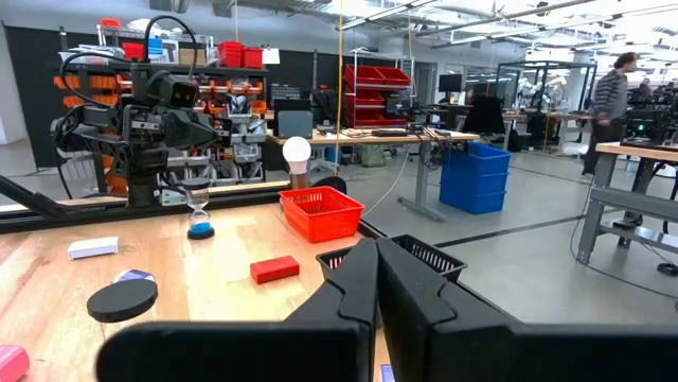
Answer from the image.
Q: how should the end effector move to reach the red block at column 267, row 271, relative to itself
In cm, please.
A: Left by 10.9 cm; down by 20.5 cm; forward by 30.3 cm.
